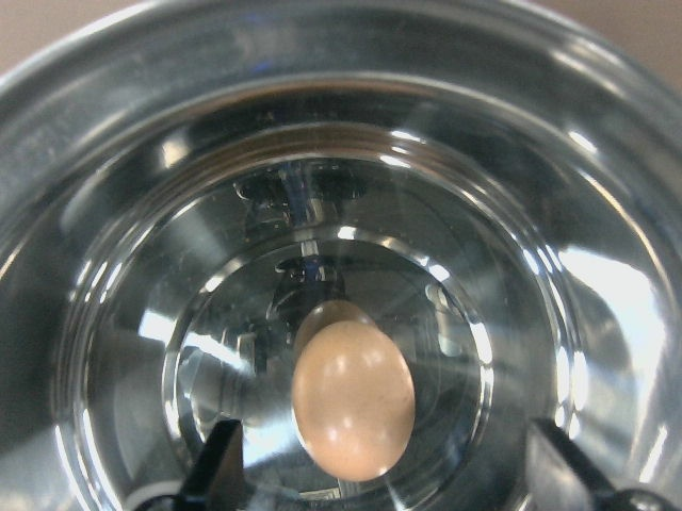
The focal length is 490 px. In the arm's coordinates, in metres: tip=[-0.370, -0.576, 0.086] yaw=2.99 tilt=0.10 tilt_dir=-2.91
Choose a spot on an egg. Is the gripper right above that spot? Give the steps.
Egg: at (352, 397)
Where the gripper would land: (381, 432)
Gap right in the picture: about -0.009 m
Gap up in the picture: about 0.013 m
Picture right, in the arm's axes = (cos(yaw), sin(yaw)) = (cos(2.99), sin(2.99)) = (-0.989, 0.151)
Picture up, in the arm's axes = (-sin(yaw), cos(yaw)) = (-0.151, -0.989)
Move = gap right * picture right + gap up * picture up = -0.009 * (-0.989, 0.151) + 0.013 * (-0.151, -0.989) = (0.007, -0.014) m
New position = tip + move = (-0.370, -0.576) + (0.007, -0.014) = (-0.363, -0.590) m
Length of the move = sqrt(0.007^2 + (-0.014)^2) = 0.016 m
Lined up (within 0.02 m)? 0.016 < 0.02, so yes
